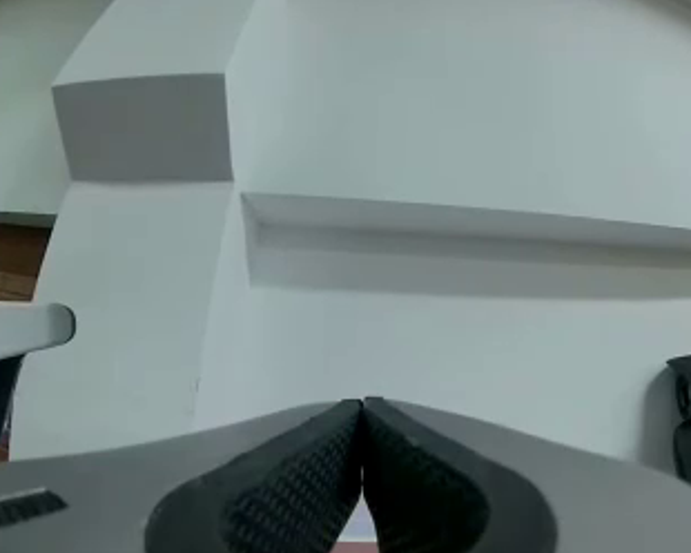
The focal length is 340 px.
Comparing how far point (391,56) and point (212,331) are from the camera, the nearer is point (212,331).
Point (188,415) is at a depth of 0.509 m.
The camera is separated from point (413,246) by 0.792 m.
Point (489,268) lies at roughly 0.780 m from the camera.
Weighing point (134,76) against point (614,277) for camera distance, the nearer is point (134,76).
